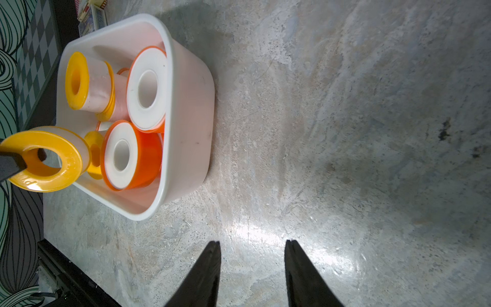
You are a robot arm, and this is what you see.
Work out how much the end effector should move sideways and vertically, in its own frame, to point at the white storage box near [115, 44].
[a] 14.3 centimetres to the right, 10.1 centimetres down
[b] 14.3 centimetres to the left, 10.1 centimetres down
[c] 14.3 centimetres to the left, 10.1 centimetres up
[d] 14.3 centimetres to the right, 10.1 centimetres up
[c]
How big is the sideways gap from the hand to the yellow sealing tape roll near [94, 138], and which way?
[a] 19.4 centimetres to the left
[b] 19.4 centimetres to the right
[a]
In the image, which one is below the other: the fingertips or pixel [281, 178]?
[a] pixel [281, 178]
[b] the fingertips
[b]
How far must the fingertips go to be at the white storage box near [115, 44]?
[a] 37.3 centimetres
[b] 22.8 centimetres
[b]
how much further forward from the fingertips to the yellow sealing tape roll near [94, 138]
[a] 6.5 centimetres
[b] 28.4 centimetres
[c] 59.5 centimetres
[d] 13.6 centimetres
[d]
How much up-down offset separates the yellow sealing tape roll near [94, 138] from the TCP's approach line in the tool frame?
0.6 centimetres up
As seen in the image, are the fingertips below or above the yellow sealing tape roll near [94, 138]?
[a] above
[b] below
[b]
